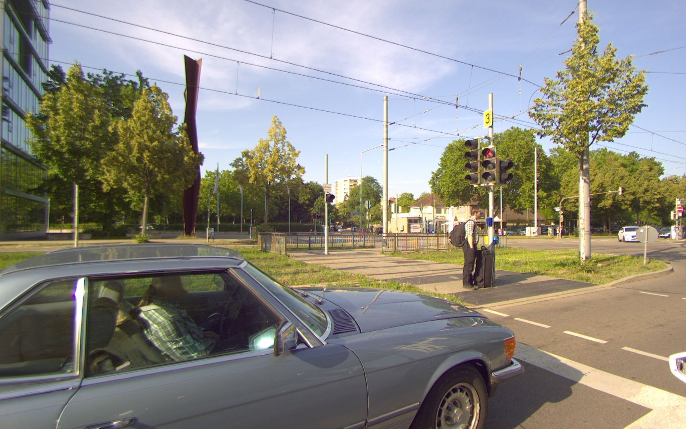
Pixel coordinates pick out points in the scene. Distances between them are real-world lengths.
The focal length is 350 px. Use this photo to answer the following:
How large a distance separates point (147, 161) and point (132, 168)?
160 cm

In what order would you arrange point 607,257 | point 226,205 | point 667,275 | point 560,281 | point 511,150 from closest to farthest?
point 560,281, point 667,275, point 607,257, point 511,150, point 226,205

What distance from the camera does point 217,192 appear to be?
5949 cm

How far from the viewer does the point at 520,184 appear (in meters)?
50.9

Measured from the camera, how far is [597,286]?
7.74m

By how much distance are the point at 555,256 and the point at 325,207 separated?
215 feet

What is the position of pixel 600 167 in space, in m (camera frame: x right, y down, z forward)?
(42.62, -7.98, 58.96)

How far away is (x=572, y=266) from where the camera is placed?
10235mm

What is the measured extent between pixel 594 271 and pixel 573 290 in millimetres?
2951

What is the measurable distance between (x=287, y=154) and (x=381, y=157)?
12.9 m

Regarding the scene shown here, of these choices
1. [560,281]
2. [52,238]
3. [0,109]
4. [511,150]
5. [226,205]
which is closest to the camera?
[560,281]

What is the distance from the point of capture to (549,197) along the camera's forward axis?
56103 millimetres

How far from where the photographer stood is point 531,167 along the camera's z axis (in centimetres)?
5225

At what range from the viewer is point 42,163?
12.2 m

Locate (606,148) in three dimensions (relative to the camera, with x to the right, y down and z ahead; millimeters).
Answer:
(50343, -12779, 67922)

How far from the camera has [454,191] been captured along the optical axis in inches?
2188

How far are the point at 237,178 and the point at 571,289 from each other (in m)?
26.7

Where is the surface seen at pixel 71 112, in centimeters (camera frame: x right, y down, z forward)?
(-920, -338, 1179)

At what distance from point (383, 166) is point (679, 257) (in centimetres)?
1421

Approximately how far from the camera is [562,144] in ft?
32.5

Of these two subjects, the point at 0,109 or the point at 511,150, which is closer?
the point at 0,109

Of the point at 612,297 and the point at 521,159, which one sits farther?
the point at 521,159

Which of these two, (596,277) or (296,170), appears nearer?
(596,277)
